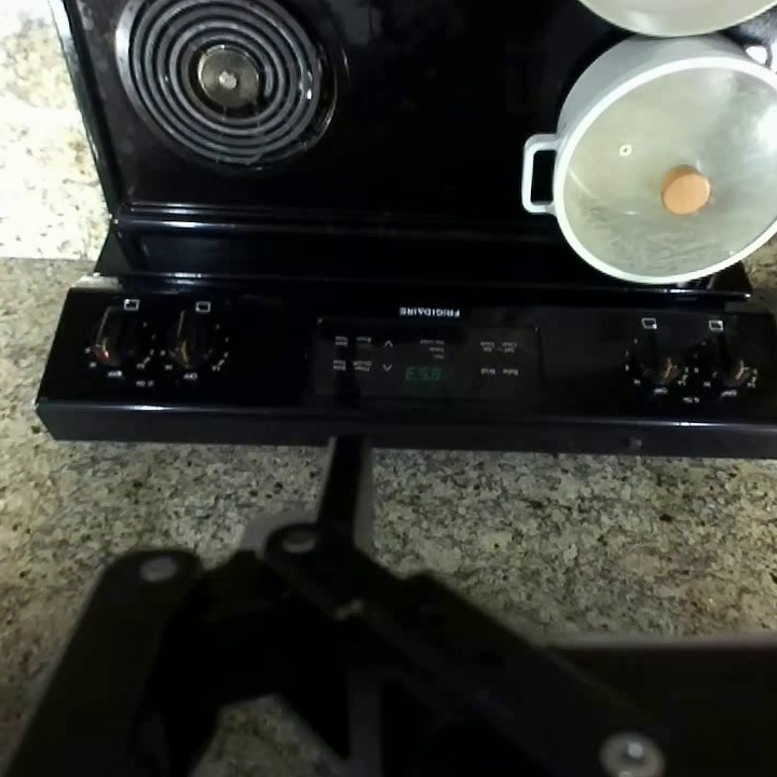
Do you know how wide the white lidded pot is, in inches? 9.9 inches
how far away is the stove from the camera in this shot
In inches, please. 32.2 inches
